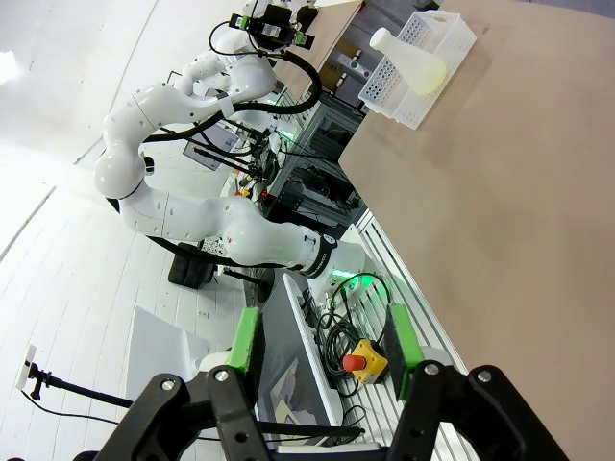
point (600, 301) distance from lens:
29.4 cm
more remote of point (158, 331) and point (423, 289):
Point (158, 331)
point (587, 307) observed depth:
30.6 cm
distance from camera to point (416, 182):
65.9 cm
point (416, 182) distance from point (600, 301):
42.6 cm
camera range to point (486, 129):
53.3 cm
